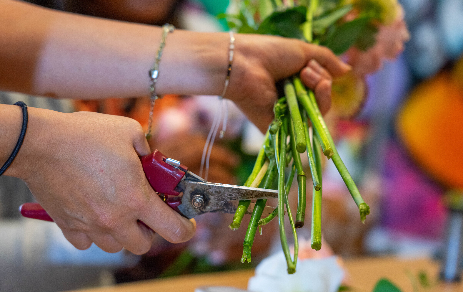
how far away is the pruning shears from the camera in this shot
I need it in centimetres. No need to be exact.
28 centimeters
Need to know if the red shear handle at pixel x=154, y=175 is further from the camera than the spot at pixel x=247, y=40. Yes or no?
no
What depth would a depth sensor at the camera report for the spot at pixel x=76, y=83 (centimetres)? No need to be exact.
38 centimeters
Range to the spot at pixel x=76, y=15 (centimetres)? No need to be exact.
36 centimeters
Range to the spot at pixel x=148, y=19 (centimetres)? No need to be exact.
40 centimeters
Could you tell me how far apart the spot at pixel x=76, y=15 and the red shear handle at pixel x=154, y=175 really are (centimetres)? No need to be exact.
20 centimeters
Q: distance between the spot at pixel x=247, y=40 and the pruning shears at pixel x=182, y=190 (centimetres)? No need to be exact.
19 centimeters
